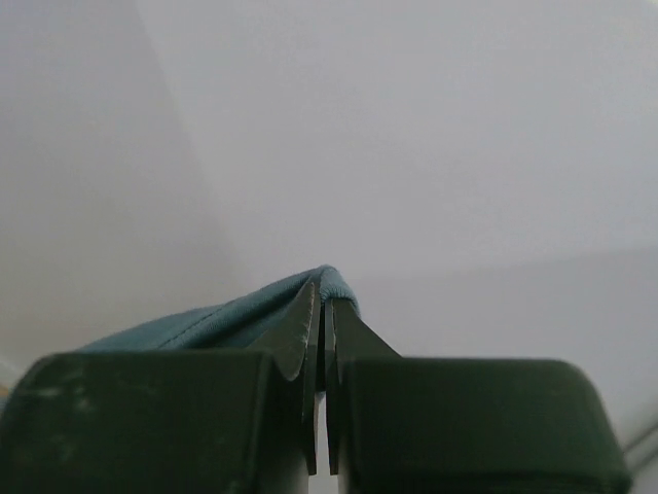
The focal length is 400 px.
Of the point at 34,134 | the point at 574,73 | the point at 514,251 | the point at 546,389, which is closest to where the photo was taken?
the point at 546,389

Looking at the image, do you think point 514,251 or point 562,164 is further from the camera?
point 514,251

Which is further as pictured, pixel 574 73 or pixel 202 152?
pixel 202 152

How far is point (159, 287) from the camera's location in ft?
2.00

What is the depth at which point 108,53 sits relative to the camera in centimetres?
52.4

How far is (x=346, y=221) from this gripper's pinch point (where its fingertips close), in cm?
38.9

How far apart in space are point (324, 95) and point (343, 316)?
0.44 metres

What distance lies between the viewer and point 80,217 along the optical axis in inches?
23.57

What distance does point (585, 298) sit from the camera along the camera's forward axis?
50.9 centimetres

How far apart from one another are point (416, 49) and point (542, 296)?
1.132 feet

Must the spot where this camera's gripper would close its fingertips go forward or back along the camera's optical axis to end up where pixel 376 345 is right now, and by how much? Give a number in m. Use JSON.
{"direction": "back", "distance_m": 0.060}

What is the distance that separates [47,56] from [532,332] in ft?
2.46

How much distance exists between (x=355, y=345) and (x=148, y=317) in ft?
2.03

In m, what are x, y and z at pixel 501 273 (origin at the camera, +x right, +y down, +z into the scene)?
(0.220, 0.034, 0.518)

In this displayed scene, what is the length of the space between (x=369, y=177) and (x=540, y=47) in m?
0.24

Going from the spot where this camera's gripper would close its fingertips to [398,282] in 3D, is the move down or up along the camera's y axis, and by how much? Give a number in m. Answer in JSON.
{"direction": "down", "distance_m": 0.031}

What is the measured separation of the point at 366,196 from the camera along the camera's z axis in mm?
520

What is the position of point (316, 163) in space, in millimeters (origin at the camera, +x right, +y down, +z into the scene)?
(-19, -107, 520)

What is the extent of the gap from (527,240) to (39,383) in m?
0.54

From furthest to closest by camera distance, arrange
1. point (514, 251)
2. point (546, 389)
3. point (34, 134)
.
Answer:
1. point (34, 134)
2. point (514, 251)
3. point (546, 389)

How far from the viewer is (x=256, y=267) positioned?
1.885 ft

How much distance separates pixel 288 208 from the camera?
54.3 centimetres

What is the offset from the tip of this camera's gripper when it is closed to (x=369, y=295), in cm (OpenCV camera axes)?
(5.7, 5.0, 40.9)

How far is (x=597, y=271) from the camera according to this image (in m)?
0.50

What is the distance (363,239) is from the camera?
1.762 feet

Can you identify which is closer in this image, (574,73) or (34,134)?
(574,73)

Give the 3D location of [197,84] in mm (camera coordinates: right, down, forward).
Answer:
(-171, -208, 516)
